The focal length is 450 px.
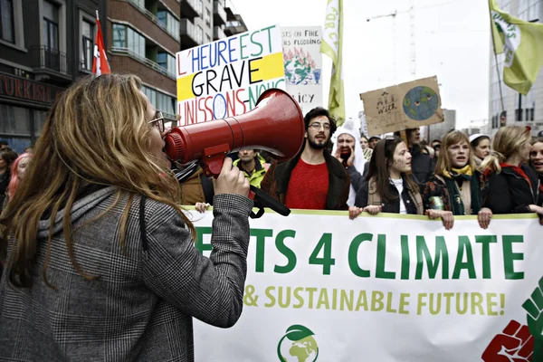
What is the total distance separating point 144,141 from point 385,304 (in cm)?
196

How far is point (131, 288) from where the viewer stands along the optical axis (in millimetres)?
1024

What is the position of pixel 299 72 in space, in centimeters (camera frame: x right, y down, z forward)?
(38, -150, 625)

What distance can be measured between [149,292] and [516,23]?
5.17m

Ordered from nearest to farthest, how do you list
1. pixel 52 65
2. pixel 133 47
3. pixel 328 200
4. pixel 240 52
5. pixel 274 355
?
pixel 274 355 < pixel 328 200 < pixel 240 52 < pixel 52 65 < pixel 133 47

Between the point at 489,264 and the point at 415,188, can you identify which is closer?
the point at 489,264

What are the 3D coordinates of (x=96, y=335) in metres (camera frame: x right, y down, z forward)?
(-0.39, 0.34, 1.01)

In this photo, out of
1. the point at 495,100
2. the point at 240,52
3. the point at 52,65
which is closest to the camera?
the point at 240,52

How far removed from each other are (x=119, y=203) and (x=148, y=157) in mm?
140

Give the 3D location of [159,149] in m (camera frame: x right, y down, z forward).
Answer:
(-0.31, -0.09, 1.26)

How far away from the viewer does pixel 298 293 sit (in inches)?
103

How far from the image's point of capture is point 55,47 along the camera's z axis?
1467cm

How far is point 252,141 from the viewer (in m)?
1.50

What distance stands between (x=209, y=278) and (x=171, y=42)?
91.6 ft

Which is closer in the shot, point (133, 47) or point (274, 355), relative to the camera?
point (274, 355)

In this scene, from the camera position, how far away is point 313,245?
8.84ft

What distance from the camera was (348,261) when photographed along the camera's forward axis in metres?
2.65

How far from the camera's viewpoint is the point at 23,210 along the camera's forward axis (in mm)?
1087

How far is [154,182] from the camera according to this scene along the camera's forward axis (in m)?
1.06

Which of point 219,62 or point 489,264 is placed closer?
point 489,264

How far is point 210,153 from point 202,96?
3640 mm

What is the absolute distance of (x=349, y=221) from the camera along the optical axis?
2.73 metres

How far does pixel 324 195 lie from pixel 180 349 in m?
2.17
